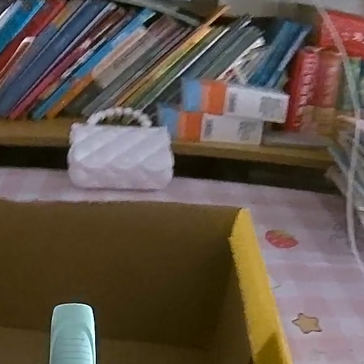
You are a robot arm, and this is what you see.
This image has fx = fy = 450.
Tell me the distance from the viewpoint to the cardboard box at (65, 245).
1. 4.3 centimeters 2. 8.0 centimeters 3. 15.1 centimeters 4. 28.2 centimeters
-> 4. 28.2 centimeters
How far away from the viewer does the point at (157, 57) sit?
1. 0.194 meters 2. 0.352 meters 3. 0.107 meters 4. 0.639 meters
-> 4. 0.639 meters
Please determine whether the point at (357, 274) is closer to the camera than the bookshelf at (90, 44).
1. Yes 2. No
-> 1. Yes
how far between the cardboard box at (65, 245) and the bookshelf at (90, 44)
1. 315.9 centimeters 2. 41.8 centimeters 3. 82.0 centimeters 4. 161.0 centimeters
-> 2. 41.8 centimeters
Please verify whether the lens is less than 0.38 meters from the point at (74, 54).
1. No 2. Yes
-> 1. No
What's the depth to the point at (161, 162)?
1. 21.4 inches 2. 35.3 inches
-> 1. 21.4 inches
